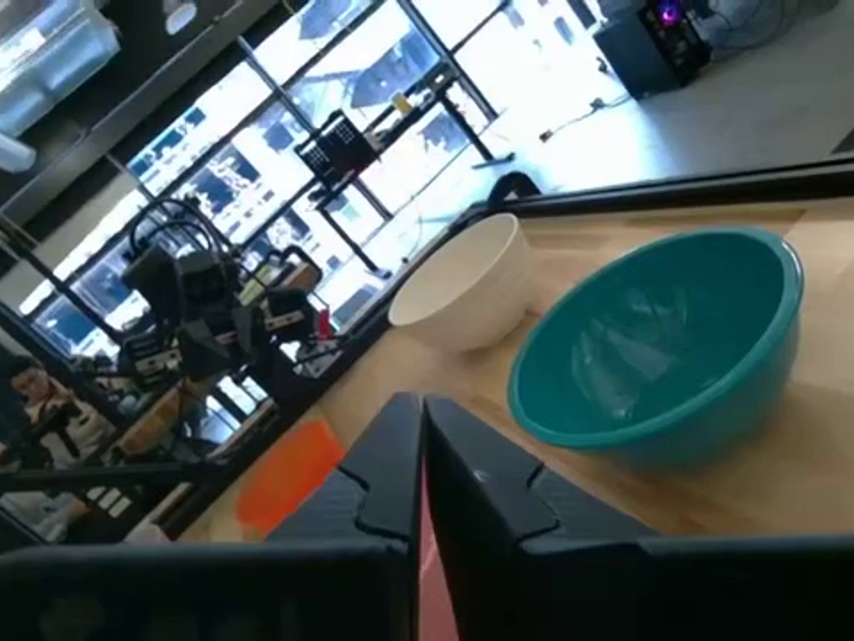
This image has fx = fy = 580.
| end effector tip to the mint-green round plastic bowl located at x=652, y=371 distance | 11 in |
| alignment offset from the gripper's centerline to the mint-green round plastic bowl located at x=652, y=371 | right 6 in, down 4 in |
